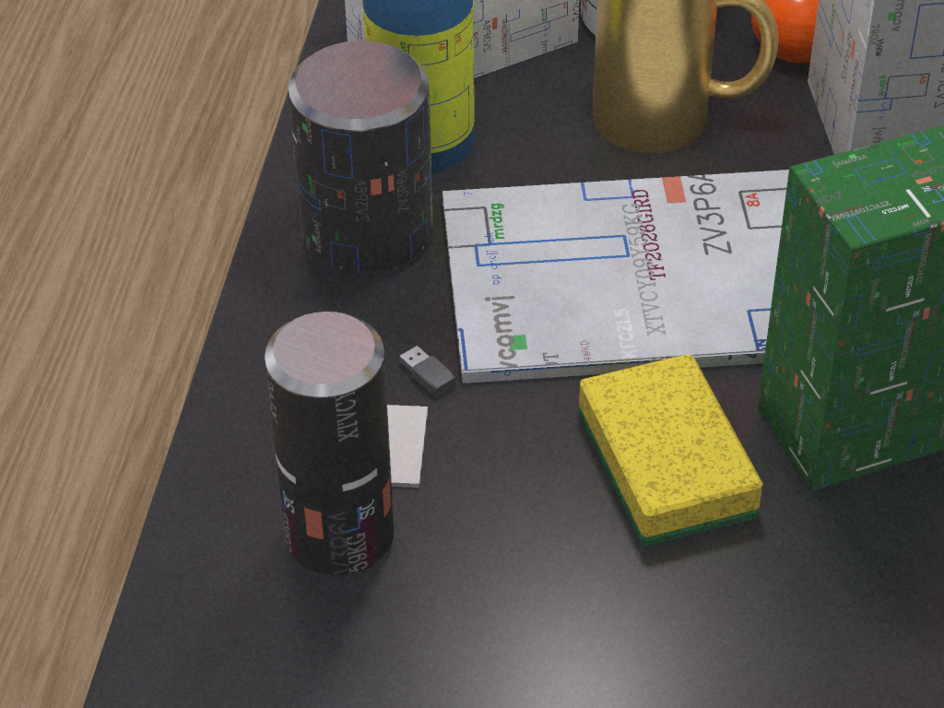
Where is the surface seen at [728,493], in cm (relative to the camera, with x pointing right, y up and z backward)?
(12.4, -6.7, -100.8)

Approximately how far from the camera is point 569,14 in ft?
4.189

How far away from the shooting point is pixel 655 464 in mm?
1020

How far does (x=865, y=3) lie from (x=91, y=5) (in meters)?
1.654

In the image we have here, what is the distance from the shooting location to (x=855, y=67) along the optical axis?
45.49 inches

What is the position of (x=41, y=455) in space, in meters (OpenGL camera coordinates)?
(-0.431, -0.102, -2.086)

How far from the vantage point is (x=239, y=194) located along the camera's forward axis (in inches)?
92.89

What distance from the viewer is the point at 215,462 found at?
3.469 feet

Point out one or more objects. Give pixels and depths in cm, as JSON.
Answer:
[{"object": "book", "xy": [613, 273], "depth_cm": 113.8}]

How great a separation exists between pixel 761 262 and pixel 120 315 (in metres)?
1.206

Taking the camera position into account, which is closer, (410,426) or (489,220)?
(410,426)

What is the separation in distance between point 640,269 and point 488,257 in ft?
0.275

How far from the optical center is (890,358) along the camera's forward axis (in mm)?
988

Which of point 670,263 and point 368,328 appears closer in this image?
point 368,328

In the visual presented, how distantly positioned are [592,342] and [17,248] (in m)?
1.329

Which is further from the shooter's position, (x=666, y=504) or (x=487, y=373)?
(x=487, y=373)

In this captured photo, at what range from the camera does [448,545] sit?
1018 mm

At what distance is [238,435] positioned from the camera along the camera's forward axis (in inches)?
42.12
